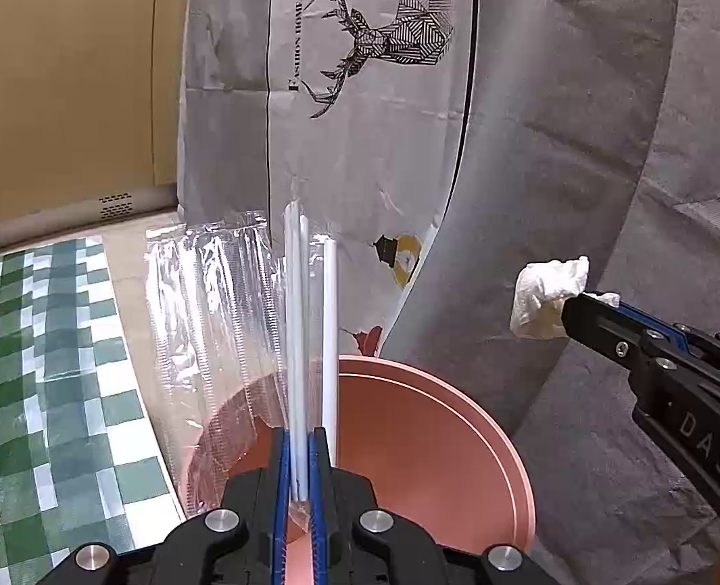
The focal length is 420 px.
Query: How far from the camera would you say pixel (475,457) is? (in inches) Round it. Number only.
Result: 13
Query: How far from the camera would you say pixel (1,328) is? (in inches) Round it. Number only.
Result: 10
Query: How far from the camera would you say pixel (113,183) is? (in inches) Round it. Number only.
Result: 40
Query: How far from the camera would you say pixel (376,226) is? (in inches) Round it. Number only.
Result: 18
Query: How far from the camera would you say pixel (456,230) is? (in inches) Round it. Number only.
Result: 13
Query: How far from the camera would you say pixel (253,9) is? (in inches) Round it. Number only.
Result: 20
